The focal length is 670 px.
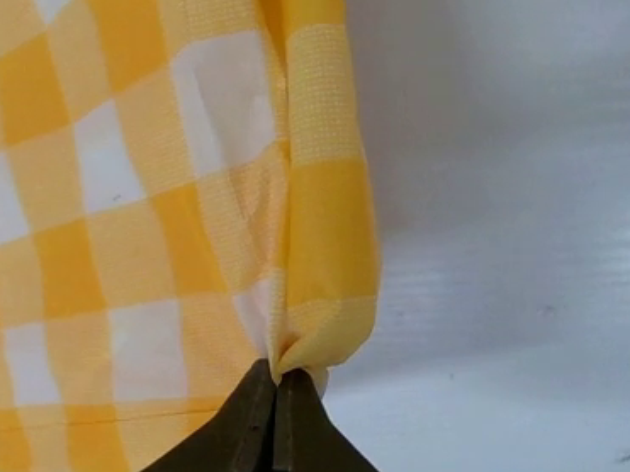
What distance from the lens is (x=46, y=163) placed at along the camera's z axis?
0.699 ft

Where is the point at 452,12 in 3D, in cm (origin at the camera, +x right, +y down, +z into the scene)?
(3.7, -6.0, 18.7)

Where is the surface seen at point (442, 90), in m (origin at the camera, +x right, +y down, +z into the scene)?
(0.036, -0.041, 0.194)

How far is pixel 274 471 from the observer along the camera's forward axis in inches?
3.35

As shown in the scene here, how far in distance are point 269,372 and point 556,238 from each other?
111mm

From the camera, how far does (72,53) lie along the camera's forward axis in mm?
196

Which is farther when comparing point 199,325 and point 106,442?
point 106,442

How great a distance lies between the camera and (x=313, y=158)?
0.141 m

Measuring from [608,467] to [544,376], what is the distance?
43mm

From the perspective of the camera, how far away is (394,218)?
0.211m

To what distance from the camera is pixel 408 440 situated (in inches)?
9.42

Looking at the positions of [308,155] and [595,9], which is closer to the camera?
[308,155]

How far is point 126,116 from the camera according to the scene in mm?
192

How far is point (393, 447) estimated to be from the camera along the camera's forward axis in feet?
0.794

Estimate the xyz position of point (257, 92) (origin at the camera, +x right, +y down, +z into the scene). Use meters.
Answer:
(-0.014, -0.034, 0.163)

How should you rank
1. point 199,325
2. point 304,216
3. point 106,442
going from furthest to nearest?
1. point 106,442
2. point 199,325
3. point 304,216

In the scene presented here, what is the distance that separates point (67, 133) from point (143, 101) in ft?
0.115

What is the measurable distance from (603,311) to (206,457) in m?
0.158

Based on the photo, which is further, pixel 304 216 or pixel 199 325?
pixel 199 325

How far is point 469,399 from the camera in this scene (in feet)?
0.747

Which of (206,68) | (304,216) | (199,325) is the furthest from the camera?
(199,325)

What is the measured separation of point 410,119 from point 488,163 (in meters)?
0.026

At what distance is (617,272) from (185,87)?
0.447 feet
